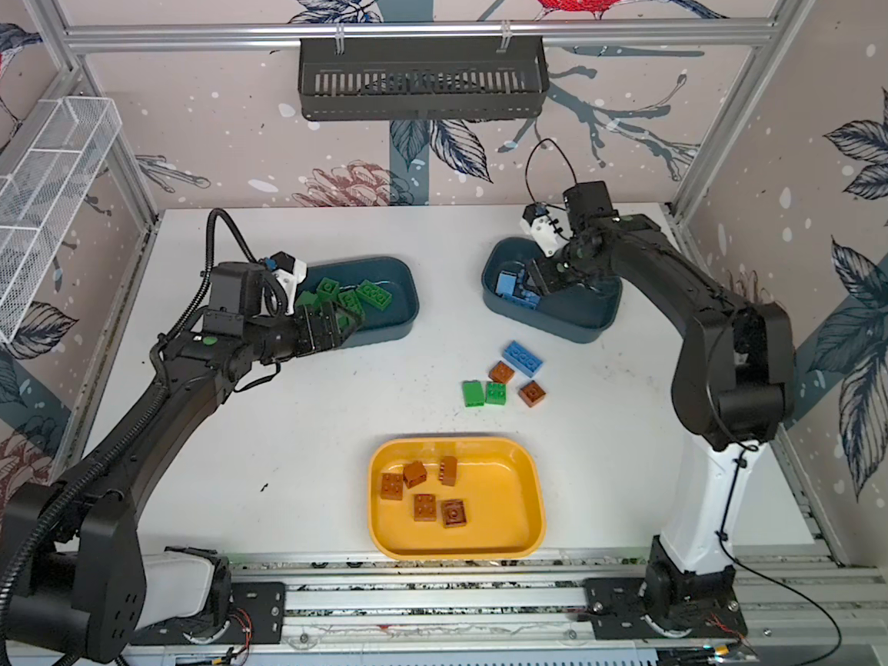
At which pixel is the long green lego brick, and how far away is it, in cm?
(370, 291), 108.6 cm
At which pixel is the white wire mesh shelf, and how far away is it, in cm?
(16, 221), 80.0 cm
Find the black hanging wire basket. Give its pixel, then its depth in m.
(340, 77), 0.977 m
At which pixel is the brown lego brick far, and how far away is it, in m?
(530, 393), 0.946 m
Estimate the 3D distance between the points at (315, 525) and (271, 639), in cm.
15.3
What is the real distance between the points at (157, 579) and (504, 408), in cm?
59.0
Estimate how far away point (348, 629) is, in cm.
73.3
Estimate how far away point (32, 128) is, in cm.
87.9
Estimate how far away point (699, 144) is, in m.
1.16
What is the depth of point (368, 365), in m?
1.00
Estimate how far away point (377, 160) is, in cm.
120.6
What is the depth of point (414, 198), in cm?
127.7
